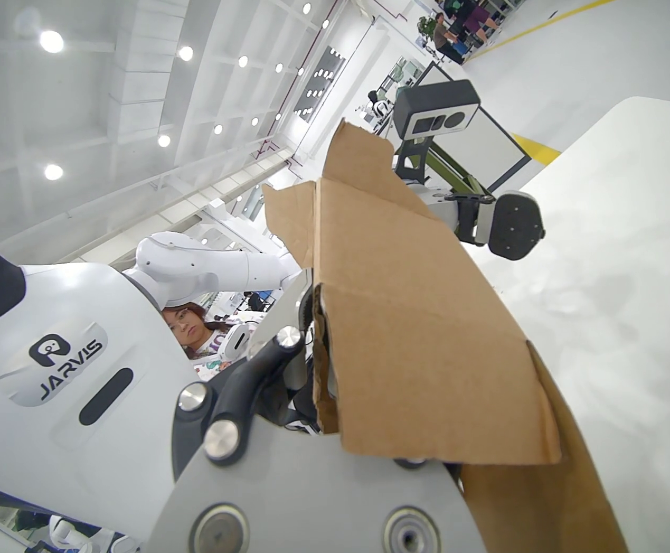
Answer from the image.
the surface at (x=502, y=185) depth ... 1.43 m
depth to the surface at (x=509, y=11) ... 2.99 m
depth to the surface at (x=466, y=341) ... 0.08 m
